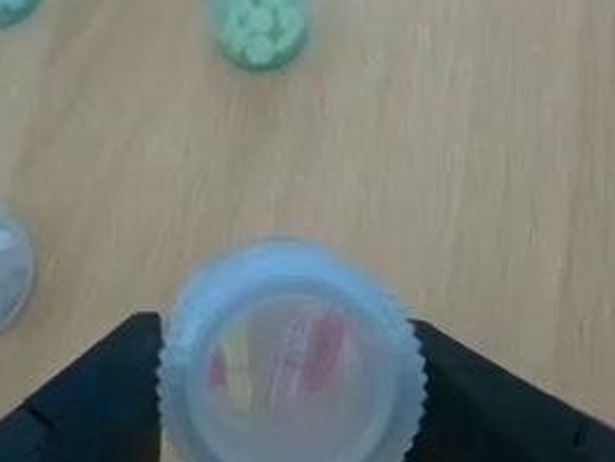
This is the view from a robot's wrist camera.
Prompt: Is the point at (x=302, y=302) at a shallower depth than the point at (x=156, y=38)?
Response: Yes

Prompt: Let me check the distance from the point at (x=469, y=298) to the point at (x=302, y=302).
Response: Just about 77 millimeters.

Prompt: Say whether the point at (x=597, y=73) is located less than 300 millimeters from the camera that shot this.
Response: Yes

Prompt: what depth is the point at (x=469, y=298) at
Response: Roughly 160 millimeters.

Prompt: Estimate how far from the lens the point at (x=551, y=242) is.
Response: That's 162 millimeters.

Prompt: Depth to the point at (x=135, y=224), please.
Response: About 171 millimeters.

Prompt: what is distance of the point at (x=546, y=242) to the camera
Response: About 162 millimeters from the camera.

